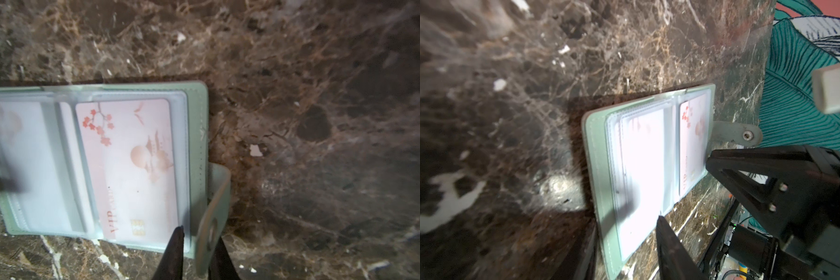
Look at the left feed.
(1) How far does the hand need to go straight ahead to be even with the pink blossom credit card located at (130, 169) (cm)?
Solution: Still 1.7 cm.
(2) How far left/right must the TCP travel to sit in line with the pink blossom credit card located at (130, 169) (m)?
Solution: I'd say 0.037 m to the left.
